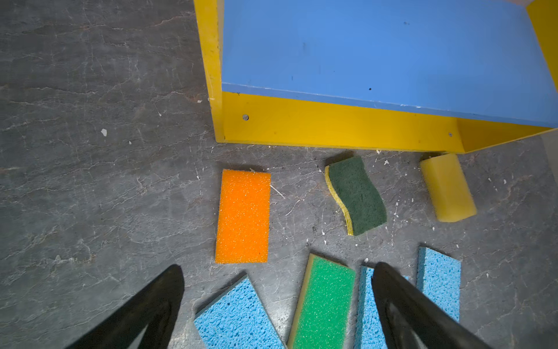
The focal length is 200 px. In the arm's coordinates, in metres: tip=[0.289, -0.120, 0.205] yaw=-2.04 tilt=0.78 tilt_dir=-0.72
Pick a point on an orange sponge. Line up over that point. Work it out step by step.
Orange sponge: pixel (243, 215)
Where the gripper would land: (247, 245)
Error right in the image ≈ -0.007 m
Error up in the image ≈ 0.036 m
Image right, in the arm's axes = (cos(yaw), sin(yaw)) = (cos(-2.04), sin(-2.04)) = (-0.452, -0.892)
Image up, in the arm's axes = (-sin(yaw), cos(yaw)) = (0.892, -0.452)
Move = error right × image right + error up × image up = -0.007 × (-0.452, -0.892) + 0.036 × (0.892, -0.452) = (0.035, -0.010) m
Goal = tip + move = (0.289, -0.120) + (0.035, -0.010) = (0.324, -0.130) m
Length of the move = √(0.035² + (-0.010)²) = 0.036 m
Lined up to begin with (within 0.02 m)? 0.036 ≥ 0.02, so no
